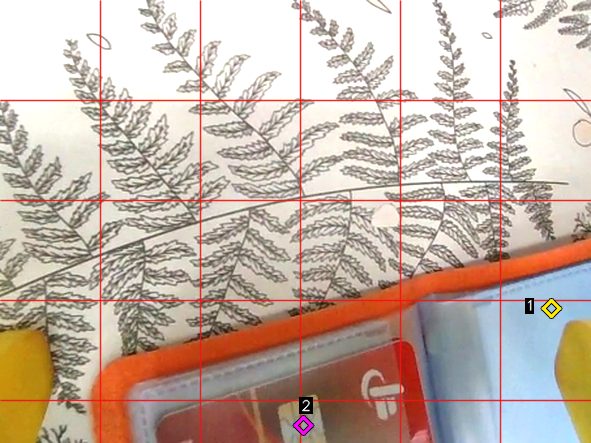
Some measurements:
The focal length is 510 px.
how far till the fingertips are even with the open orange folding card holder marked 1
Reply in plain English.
The open orange folding card holder marked 1: 0.9 in.
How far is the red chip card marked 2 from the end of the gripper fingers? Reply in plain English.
0.6 in.
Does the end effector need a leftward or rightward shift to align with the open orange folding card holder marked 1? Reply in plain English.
right
